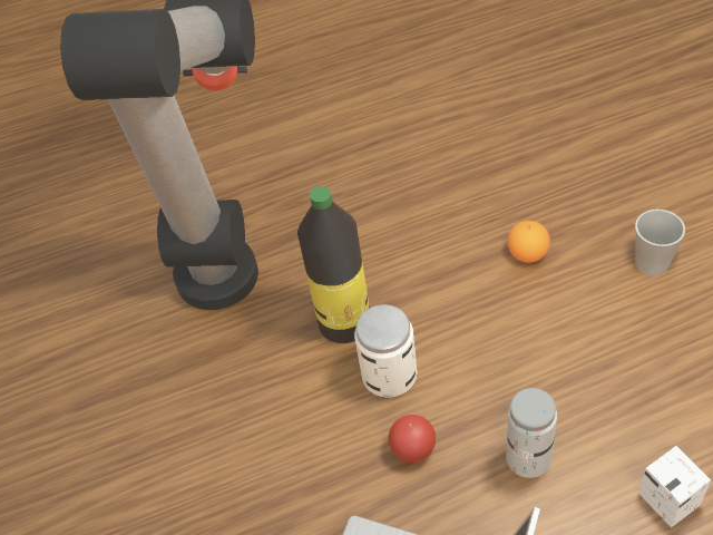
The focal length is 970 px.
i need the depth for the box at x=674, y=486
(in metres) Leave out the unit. 1.28
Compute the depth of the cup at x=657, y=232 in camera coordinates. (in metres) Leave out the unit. 1.60
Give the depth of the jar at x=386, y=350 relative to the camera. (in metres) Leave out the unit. 1.40
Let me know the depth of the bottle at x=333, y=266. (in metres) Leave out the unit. 1.42
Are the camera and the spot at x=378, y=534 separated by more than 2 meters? no
